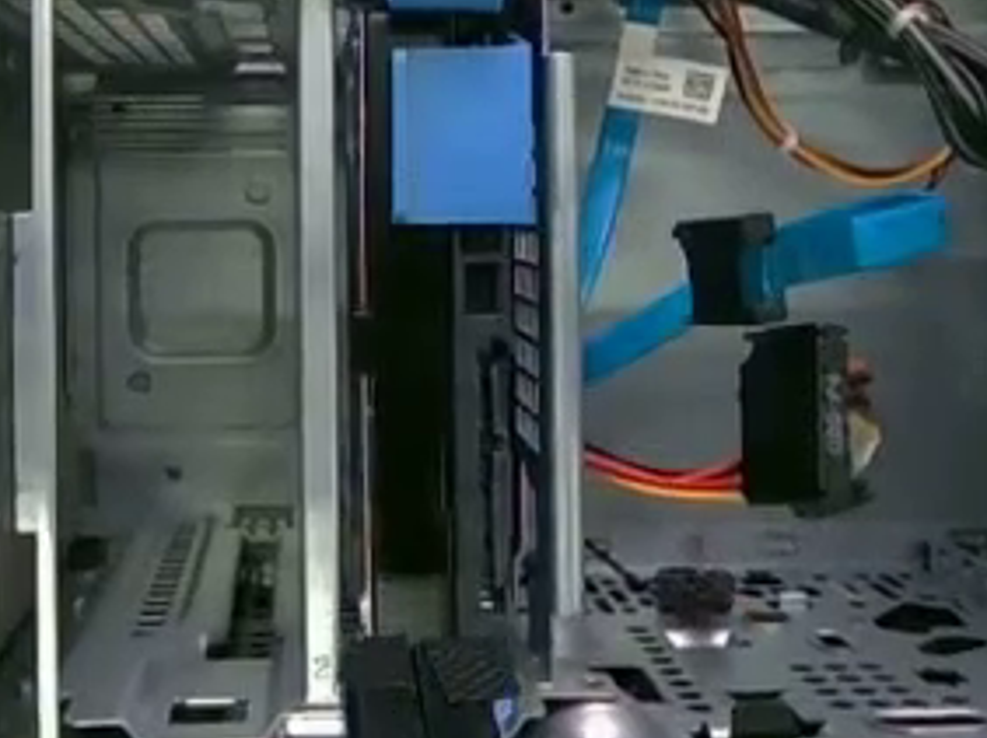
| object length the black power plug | 2.3 centimetres |
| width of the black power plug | 1.5 centimetres |
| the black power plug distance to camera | 18.7 centimetres |
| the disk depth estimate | 20.9 centimetres |
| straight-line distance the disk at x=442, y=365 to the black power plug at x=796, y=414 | 5.1 centimetres |
